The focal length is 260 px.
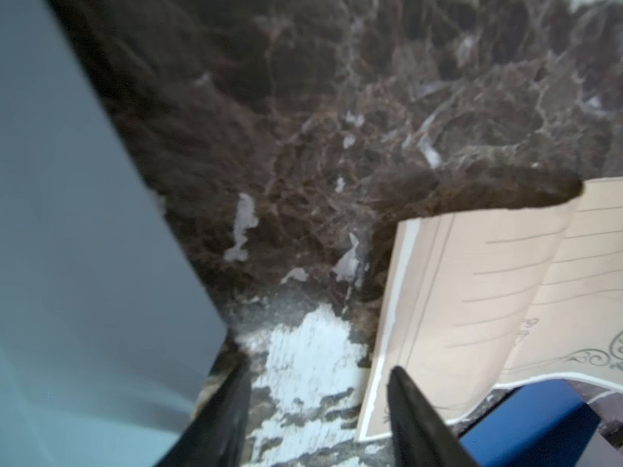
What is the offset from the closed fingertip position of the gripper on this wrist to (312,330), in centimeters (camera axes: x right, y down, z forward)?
(-0.2, -1.6, 0.3)

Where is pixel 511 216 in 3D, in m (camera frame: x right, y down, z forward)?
(0.072, -0.006, 0.092)

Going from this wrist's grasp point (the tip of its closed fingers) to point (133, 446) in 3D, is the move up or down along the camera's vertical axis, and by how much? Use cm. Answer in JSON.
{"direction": "down", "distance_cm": 2.4}

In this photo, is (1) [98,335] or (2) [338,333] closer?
(1) [98,335]

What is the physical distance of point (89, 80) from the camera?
2.09 inches

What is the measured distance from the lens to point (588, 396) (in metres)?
0.209

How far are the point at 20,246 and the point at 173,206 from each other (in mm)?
34

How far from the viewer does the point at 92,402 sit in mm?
87

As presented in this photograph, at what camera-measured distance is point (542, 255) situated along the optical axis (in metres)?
0.105

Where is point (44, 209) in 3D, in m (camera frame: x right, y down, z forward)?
(-0.060, -0.005, 0.060)

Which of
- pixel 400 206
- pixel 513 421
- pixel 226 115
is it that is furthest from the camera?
pixel 513 421

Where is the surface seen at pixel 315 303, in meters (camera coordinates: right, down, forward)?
(0.002, 0.023, 0.092)

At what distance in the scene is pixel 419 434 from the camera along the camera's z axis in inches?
2.65

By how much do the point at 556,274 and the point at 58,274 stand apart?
0.185 m

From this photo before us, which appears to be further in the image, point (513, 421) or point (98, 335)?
point (513, 421)

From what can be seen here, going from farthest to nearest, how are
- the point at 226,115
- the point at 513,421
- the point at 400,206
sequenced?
the point at 513,421 → the point at 400,206 → the point at 226,115

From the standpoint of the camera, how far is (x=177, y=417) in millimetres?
98

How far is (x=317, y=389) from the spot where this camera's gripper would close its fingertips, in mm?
23

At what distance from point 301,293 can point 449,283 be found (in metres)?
0.058

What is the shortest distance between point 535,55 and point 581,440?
0.894 ft

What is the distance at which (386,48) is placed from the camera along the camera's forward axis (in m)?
0.063

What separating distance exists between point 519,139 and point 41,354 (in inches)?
6.14

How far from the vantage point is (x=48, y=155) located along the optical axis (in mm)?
56

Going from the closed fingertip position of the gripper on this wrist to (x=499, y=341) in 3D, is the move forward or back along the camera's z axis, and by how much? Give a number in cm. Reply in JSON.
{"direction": "forward", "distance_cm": 2.7}

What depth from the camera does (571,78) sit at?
7.8 centimetres

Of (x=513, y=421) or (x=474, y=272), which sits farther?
(x=513, y=421)

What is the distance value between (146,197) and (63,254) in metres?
0.024
